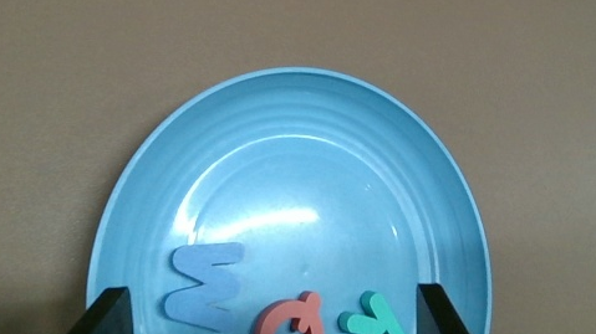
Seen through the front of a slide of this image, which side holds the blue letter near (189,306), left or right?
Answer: Left.
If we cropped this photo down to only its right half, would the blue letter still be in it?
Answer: No.
